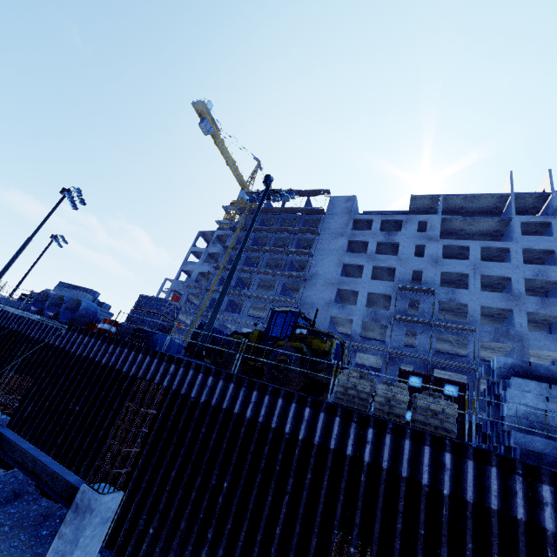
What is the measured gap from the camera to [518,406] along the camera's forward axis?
771 cm

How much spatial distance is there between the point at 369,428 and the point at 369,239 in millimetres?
34454

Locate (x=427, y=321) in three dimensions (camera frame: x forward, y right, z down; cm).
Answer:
(3014, 1615, 466)

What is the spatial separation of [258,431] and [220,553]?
3259 millimetres

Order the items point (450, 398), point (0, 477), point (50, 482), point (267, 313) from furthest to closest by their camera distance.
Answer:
point (267, 313), point (450, 398), point (0, 477), point (50, 482)

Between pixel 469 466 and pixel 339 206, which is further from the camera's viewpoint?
pixel 339 206

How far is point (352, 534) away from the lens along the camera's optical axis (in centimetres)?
732

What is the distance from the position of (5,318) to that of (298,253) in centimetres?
3214

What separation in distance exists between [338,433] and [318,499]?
1.80m

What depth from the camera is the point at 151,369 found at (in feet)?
39.4

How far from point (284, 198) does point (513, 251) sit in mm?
31192

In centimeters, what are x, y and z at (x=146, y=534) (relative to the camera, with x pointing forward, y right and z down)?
(905, -429, 833)

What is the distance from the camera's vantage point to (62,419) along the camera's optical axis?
1229 centimetres

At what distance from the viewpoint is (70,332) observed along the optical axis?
1494 centimetres

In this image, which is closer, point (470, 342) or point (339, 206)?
point (470, 342)

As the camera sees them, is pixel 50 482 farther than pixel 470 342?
No

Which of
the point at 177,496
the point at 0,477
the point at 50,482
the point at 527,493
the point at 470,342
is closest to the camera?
the point at 50,482

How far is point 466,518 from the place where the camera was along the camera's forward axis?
267 inches

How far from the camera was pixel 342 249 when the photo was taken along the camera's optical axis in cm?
4038

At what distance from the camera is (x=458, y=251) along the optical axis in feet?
121

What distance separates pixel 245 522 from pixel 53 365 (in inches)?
491

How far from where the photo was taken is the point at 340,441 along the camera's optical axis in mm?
8547

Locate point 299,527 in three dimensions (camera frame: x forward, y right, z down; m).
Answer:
(7.76, 0.59, 6.95)
